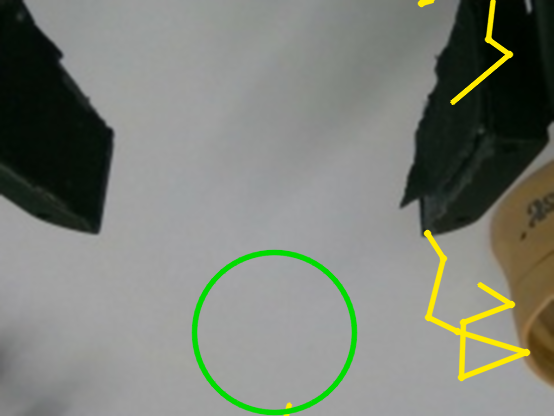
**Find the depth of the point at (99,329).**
Roughly 33.3 cm

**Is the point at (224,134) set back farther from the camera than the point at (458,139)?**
Yep

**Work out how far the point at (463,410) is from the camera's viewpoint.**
Roughly 30.8 cm

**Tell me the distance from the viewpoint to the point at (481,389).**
Roughly 29.5 cm

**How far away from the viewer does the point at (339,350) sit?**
Roughly 30.0 cm

